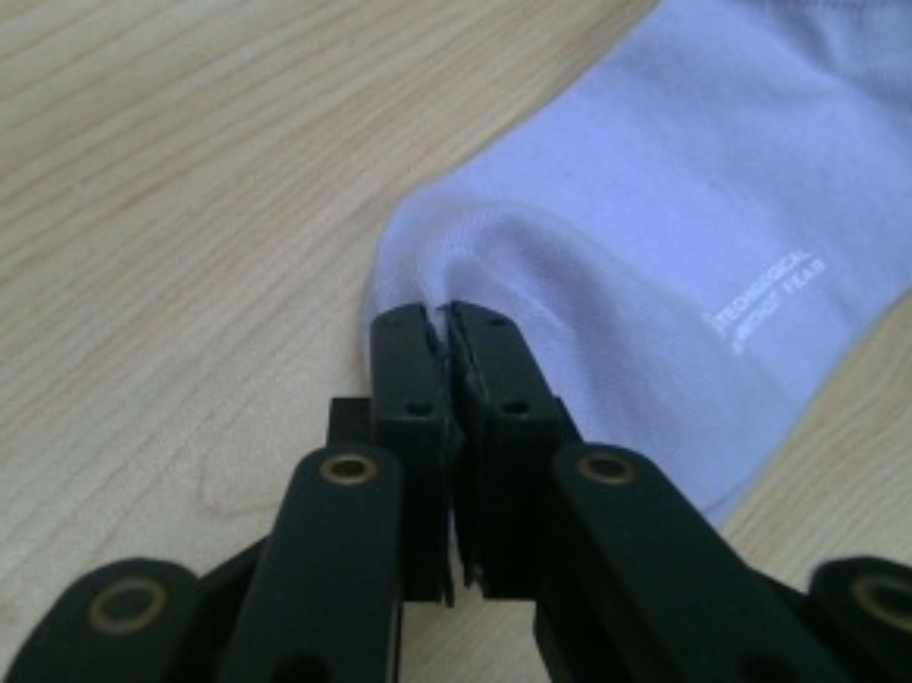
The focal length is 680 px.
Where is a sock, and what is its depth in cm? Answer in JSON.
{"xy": [697, 224], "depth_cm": 14.5}
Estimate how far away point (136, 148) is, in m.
0.14
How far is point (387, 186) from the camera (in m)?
0.15
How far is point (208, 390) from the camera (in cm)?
12.5
